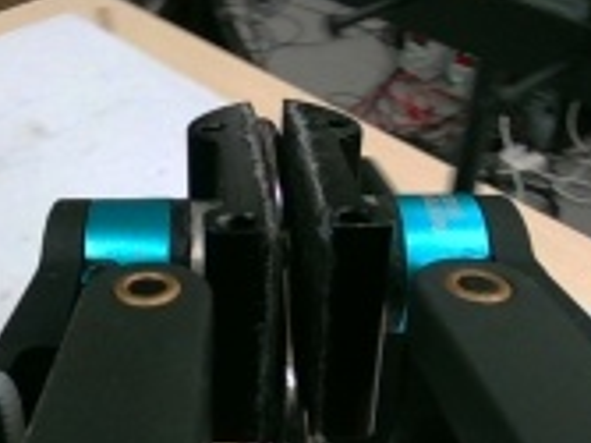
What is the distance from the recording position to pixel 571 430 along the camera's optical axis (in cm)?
5.8

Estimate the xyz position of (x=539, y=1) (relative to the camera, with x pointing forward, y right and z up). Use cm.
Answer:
(156.2, 47.1, 43.0)

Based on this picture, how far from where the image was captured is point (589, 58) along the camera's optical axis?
9.81 inches

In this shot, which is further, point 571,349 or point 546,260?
point 546,260

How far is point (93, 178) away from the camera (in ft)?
1.65

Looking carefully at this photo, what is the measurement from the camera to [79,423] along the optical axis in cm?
5.5

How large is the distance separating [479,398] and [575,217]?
159.3cm

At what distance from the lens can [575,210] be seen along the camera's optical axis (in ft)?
5.20

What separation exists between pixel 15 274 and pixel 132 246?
0.37 meters

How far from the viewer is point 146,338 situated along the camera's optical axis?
2.58 inches

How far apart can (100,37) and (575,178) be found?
1.24m

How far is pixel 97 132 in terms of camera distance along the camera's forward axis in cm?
54.8

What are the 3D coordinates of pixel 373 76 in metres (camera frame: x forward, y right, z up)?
(2.033, 0.195, 0.377)

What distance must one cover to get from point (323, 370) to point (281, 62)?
2.07 metres

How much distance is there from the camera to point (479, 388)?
0.207 feet

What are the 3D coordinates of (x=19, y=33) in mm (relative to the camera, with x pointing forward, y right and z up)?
(678, -253, 172)

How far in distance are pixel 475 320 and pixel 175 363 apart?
27mm

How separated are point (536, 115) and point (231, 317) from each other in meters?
1.73

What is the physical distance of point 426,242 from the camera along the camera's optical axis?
90 millimetres
